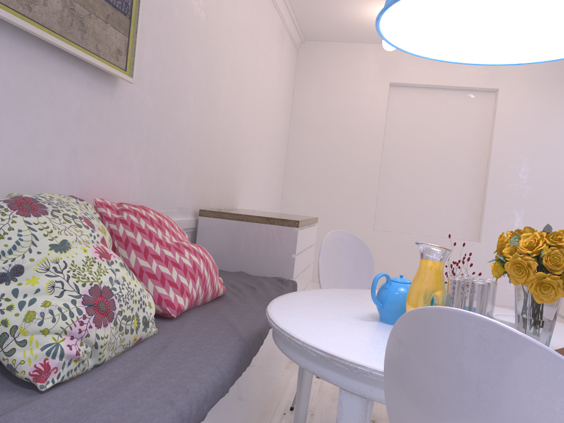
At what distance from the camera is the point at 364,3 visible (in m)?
4.74

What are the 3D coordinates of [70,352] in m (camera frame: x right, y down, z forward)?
(-0.49, 0.33, 1.14)

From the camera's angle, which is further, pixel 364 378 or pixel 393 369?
pixel 364 378

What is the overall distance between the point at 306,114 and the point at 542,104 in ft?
8.84

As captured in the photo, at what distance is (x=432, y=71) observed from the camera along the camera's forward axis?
5.74m

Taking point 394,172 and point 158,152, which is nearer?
point 158,152

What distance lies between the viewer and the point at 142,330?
4.79 ft

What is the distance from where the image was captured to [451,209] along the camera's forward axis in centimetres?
585

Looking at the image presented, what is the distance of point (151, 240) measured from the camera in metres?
1.88

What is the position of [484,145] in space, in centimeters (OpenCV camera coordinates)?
(240, -78, 577)

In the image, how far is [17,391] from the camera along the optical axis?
109 centimetres

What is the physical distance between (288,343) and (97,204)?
3.27ft

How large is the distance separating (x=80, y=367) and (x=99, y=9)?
51.4 inches

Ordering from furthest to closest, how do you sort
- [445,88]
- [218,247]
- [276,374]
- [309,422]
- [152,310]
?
[445,88] → [218,247] → [276,374] → [309,422] → [152,310]

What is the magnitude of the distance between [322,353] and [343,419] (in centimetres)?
15

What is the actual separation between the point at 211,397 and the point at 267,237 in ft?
5.98

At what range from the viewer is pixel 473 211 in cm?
580

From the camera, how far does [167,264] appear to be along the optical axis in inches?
72.7

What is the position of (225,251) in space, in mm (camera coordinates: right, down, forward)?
(-359, 254, 3110)

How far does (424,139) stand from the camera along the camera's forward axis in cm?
590

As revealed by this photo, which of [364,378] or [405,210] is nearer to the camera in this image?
[364,378]

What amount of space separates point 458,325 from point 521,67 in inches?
226

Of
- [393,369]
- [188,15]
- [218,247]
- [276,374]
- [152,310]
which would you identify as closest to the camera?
[393,369]
